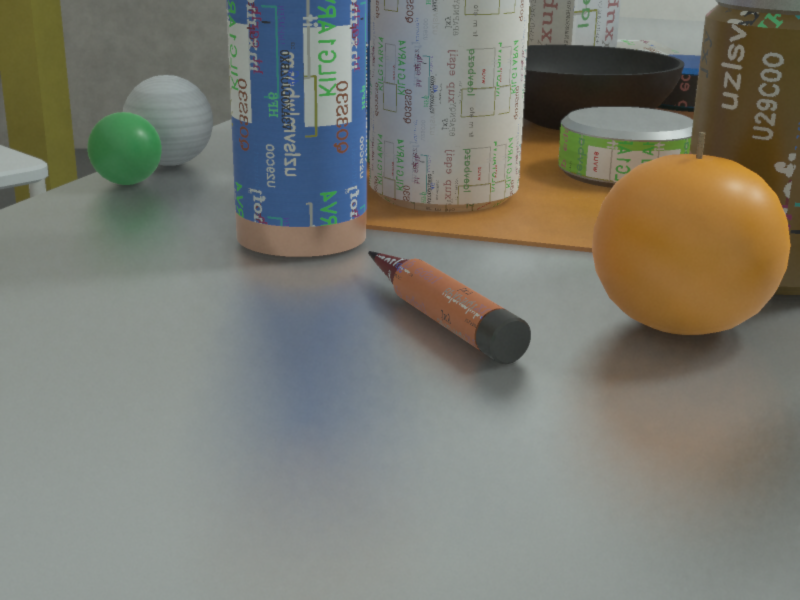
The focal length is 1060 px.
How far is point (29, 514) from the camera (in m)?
0.303
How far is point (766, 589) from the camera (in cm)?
27.6
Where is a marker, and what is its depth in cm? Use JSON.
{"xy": [457, 307], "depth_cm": 41.8}
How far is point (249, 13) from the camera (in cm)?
47.5
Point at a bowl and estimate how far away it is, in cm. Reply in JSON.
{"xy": [593, 89], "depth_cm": 73.4}
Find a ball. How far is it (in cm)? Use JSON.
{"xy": [124, 148], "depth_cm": 61.1}
